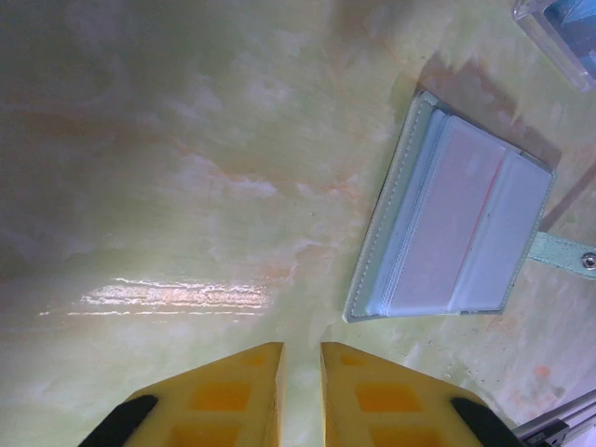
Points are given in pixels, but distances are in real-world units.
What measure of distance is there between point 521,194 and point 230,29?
0.19 metres

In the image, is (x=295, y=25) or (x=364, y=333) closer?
(x=295, y=25)

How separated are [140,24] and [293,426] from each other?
17.7 cm

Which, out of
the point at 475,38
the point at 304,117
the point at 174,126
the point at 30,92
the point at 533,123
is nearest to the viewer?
the point at 30,92

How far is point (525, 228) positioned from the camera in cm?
23.4

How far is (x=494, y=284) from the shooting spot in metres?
0.23

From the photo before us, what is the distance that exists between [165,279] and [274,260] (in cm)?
4.1

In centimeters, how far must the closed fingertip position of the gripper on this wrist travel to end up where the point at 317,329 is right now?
7.3

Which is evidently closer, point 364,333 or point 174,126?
point 174,126

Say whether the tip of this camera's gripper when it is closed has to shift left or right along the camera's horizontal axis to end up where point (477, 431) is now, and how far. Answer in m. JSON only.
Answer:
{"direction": "right", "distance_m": 0.026}

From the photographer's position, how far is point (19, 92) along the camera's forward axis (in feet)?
0.28

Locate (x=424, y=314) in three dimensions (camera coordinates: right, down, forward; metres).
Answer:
(0.067, 0.048, 0.194)

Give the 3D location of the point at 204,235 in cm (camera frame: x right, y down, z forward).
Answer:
(-3.1, 0.4, 12.1)

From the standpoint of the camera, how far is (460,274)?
0.670ft

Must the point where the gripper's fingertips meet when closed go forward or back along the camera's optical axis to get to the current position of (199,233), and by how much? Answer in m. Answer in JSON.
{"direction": "forward", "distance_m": 0.025}

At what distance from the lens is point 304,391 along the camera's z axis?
6.84 inches

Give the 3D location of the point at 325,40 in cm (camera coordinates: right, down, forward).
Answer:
(0.9, -6.3, 12.4)

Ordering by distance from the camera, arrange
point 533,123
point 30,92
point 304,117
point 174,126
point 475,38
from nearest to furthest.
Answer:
point 30,92, point 174,126, point 304,117, point 475,38, point 533,123

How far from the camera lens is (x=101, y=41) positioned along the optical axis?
90 millimetres

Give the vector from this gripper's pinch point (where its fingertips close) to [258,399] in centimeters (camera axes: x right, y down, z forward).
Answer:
(-0.8, 0.1, -3.1)

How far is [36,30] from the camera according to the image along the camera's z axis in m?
0.08

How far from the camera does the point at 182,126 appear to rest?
10.7cm

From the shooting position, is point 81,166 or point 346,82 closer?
point 81,166

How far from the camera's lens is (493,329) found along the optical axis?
0.897ft

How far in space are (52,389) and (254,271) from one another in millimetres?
72

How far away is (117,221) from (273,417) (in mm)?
70

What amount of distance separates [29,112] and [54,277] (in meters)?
0.04
